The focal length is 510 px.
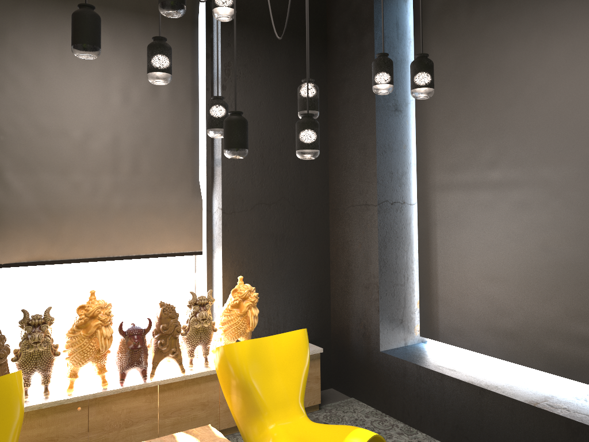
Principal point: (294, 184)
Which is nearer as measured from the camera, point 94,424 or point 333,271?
point 94,424

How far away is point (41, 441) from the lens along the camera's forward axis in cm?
312

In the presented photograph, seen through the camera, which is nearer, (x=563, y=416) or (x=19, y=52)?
(x=563, y=416)

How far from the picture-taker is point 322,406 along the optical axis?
4328 millimetres

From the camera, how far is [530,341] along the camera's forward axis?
3.54 meters

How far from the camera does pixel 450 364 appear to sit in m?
3.86

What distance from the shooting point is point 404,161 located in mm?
4441

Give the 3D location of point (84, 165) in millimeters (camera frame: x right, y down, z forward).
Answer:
(-1609, -143, 3893)

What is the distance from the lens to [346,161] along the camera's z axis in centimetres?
462

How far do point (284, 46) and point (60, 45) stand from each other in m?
1.87

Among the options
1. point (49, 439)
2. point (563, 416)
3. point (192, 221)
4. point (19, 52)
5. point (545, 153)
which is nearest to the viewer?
point (563, 416)

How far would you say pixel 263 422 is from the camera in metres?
3.05

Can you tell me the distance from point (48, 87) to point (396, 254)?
3.06 m

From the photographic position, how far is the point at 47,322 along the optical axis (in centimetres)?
316

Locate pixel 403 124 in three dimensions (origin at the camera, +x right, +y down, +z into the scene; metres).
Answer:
(0.95, -0.52, 4.46)

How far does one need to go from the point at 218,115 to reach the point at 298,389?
70.7 inches

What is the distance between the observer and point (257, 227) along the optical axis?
174 inches

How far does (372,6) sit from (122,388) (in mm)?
3526

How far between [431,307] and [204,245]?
2.01 meters

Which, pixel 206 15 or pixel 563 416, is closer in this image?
pixel 563 416

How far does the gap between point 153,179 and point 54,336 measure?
4.73 ft

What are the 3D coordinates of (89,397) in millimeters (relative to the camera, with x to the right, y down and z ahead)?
(-1306, 1362, 3241)

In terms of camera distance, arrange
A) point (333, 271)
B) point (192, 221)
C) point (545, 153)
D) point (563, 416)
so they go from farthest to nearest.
point (333, 271), point (192, 221), point (545, 153), point (563, 416)
